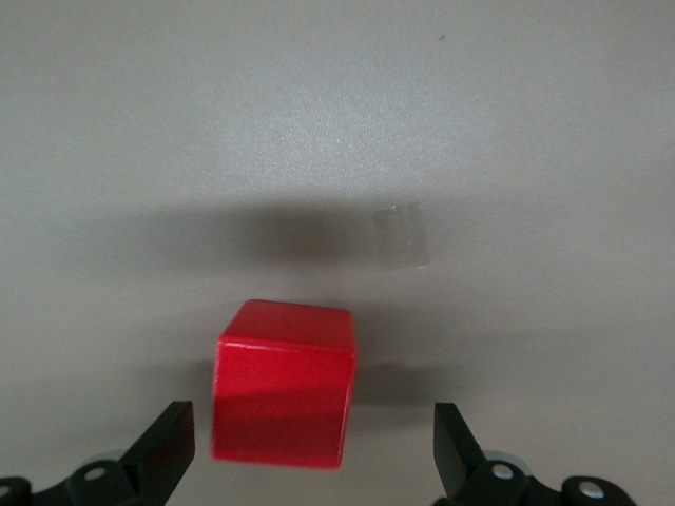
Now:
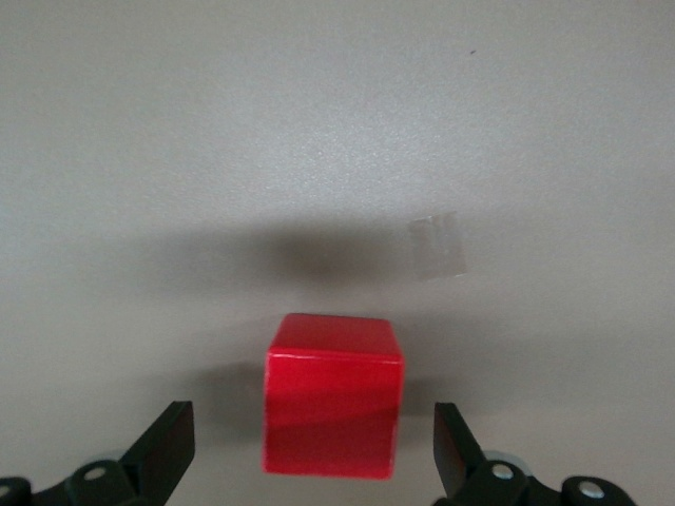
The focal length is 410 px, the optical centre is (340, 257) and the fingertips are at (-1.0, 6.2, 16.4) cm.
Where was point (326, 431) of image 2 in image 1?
[275, 421]
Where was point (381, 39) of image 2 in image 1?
[347, 20]
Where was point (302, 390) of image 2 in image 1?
[251, 380]
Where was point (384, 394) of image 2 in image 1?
[334, 387]
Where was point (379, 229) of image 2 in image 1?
[341, 217]
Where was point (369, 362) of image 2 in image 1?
[321, 353]
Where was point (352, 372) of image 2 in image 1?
[303, 364]
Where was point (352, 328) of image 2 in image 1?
[310, 317]
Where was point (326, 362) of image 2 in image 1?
[277, 352]
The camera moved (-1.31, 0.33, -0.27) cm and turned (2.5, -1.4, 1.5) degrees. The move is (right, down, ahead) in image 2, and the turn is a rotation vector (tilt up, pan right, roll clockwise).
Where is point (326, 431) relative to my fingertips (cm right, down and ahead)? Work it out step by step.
In image 1: (275, 421)
Lens distortion: small
Without the rotation = (275, 421) rotated by (-2.5, 1.4, -1.5) degrees = (289, 443)
Shift in x = 289 - 326 = -37 px
Pixels from centre = 289 - 340 = -51 px
Depth = (focal length * move right - pixels from centre * move ahead) / shift = (410 * (-1.31) - (-51) * (-0.27)) / (-37) = (-537.1 - 13.77) / (-37) = -550.87 / (-37) = 14.9 cm
Right of the camera = (x - centre x) * depth / focal length = (326 - 340) * 14.9 / 410 = -0.5 cm
Down from the camera = (y - centre y) * depth / focal length = (431 - 257) * 14.9 / 410 = 6.3 cm
Offset = (right, down, depth) - fingertips = (-0.5, 6.3, 14.9) - (-1.0, 6.2, 16.4) = (0.5, 0.1, -1.5) cm
Would the fingertips close on that exact spot? yes
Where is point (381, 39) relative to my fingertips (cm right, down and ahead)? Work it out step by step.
In image 1: (347, 20)
Lens distortion: small
Without the rotation = (347, 20) rotated by (-2.5, 1.4, -1.5) degrees = (351, 43)
Shift in x = 351 - 381 = -30 px
Pixels from centre = 351 - 340 = 11 px
Depth = (focal length * move right - pixels from centre * move ahead) / shift = (410 * (-1.31) - 11 * (-0.27)) / (-30) = (-537.1 - (-2.97)) / (-30) = -534.13 / (-30) = 17.8 cm
Right of the camera = (x - centre x) * depth / focal length = (381 - 340) * 17.8 / 410 = 1.8 cm
Down from the camera = (y - centre y) * depth / focal length = (39 - 257) * 17.8 / 410 = -9.5 cm
Offset = (right, down, depth) - fingertips = (1.8, -9.5, 17.8) - (-1.0, 6.2, 16.4) = (2.8, -15.7, 1.4) cm
Would the fingertips close on that exact spot? no
